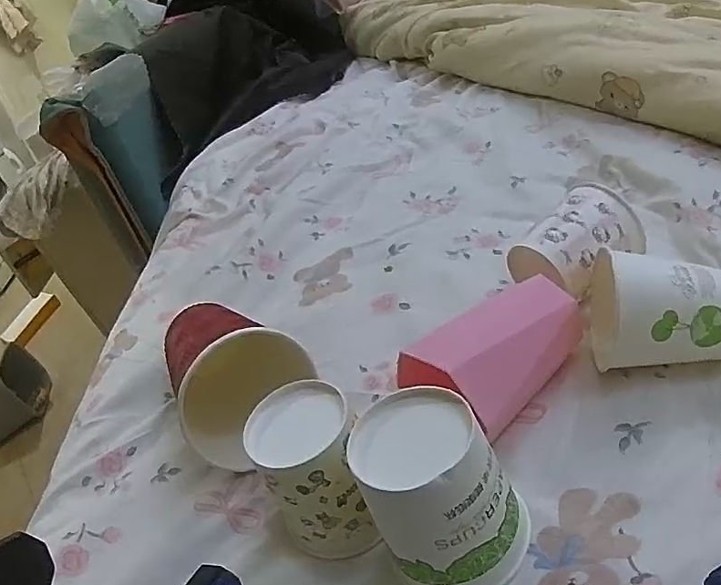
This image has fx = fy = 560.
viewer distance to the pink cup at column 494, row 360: 267 millimetres
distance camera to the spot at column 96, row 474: 354 millimetres
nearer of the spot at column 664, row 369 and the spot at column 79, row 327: The spot at column 664, row 369
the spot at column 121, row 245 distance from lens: 709 millimetres
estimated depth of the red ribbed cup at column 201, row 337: 327 millimetres
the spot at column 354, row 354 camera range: 379 millimetres
